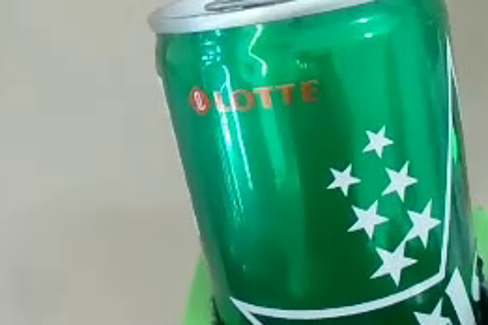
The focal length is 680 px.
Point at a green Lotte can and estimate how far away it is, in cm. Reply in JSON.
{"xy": [311, 88], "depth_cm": 9.5}
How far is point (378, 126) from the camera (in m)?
0.097
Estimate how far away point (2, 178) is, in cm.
30.7
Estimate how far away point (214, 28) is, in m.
0.096
